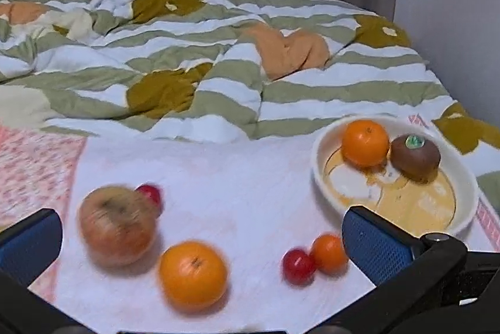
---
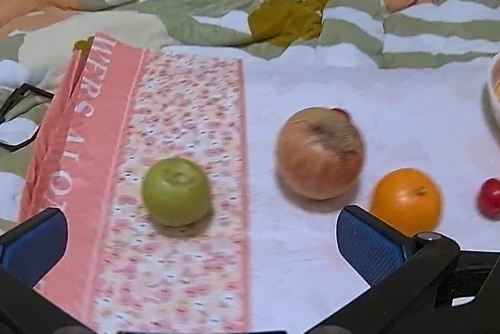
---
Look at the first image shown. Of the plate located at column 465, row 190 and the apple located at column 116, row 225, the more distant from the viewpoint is the plate.
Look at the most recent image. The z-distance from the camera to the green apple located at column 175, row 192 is 31 centimetres.
